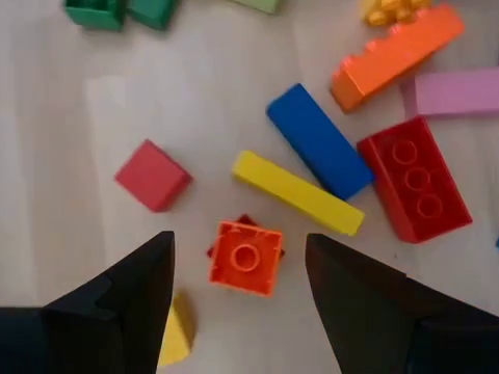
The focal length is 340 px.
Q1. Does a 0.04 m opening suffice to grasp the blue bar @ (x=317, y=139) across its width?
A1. yes

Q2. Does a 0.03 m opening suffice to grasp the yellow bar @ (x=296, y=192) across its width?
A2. yes

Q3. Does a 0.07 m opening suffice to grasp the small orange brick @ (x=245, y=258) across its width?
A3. yes

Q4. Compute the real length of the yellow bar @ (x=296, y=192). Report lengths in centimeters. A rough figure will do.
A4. 8 cm or so.

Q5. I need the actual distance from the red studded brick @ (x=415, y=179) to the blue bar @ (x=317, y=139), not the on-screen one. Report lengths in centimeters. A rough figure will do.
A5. Roughly 6 cm.

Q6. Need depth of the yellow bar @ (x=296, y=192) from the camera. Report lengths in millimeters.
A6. Roughly 185 mm.

